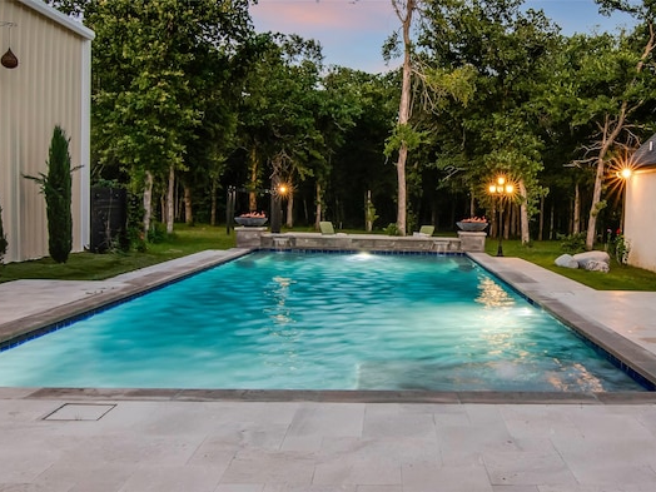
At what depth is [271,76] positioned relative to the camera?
2728 cm

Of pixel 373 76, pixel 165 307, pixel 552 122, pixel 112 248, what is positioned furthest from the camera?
pixel 373 76

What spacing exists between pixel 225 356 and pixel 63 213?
7.83 metres

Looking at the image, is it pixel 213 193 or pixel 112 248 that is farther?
pixel 213 193

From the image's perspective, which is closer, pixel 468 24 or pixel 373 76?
pixel 468 24

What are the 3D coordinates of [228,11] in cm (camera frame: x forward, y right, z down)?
(2083, -317, -746)

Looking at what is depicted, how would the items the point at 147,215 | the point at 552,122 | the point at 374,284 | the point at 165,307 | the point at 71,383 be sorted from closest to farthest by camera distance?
the point at 71,383 < the point at 165,307 < the point at 374,284 < the point at 147,215 < the point at 552,122

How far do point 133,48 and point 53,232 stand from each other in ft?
25.1

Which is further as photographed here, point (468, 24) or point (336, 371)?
point (468, 24)

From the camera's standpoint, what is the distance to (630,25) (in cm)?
2254

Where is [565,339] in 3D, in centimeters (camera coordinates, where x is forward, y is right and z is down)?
(860, 312, 123)

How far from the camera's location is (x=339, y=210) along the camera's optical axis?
131ft

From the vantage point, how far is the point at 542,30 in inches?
994

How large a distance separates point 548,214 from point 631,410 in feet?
117

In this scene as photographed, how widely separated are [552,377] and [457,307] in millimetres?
4623

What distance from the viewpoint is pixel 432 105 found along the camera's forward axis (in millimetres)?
25258

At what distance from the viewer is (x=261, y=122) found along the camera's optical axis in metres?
31.4

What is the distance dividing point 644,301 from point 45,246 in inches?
530

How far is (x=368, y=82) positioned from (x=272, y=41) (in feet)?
55.7

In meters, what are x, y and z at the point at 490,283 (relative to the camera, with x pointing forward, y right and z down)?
(14.88, 3.68, 0.85)

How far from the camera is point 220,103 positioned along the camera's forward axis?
24680 millimetres

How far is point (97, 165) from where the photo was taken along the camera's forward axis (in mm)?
27553

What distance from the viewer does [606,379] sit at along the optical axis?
6771 millimetres
